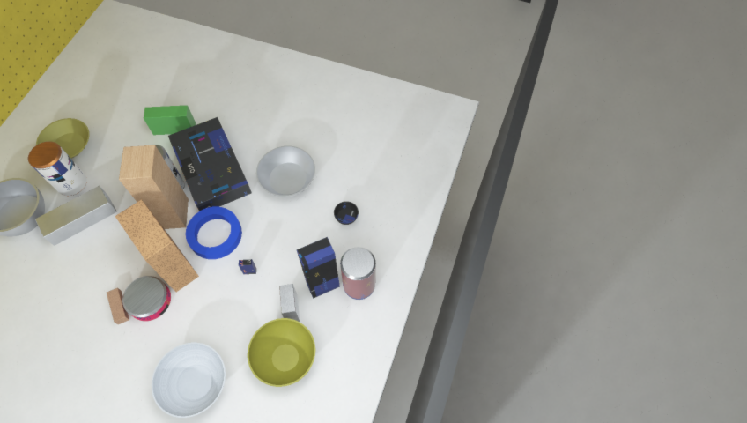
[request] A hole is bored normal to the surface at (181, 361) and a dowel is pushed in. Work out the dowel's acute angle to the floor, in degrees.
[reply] 42
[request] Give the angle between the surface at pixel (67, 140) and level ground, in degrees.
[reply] 0
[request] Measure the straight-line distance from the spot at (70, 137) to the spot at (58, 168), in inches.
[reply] 7.1
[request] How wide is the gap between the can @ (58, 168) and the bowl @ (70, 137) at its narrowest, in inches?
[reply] 0.5
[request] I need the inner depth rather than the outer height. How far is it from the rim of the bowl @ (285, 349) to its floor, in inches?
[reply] 2.0
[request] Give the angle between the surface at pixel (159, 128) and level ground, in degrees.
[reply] 90
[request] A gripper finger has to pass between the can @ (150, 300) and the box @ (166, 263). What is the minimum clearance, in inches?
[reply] 0.3
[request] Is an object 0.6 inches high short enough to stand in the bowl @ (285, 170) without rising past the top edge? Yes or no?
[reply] Yes
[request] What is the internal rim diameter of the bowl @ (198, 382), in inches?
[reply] 5.0
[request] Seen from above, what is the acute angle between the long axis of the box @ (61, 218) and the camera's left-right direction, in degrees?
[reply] 35
